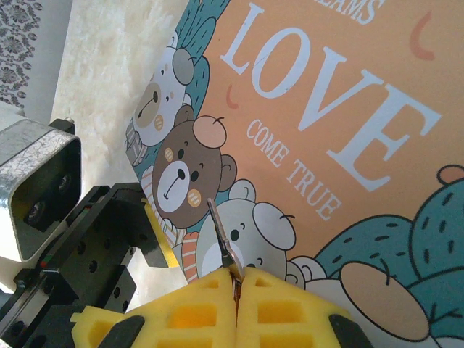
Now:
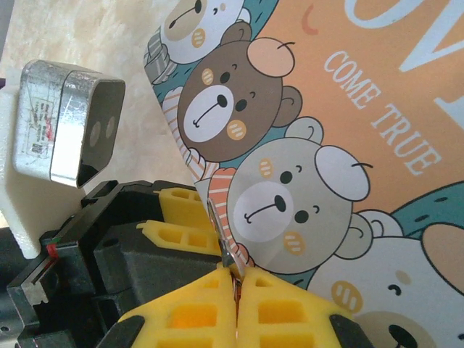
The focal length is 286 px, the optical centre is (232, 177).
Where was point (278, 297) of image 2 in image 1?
on the gripper
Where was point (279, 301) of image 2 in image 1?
on the gripper
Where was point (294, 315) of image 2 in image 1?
on the gripper
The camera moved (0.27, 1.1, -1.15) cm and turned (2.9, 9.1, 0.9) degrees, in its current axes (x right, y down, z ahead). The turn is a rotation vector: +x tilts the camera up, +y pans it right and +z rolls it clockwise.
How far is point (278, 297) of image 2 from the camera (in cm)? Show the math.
Same point in image 1: it moves with the camera, so can't triangulate
Estimated depth ≈ 7.2 cm
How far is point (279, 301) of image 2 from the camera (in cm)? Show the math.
Same point in image 1: it moves with the camera, so can't triangulate
Estimated depth ≈ 7.1 cm
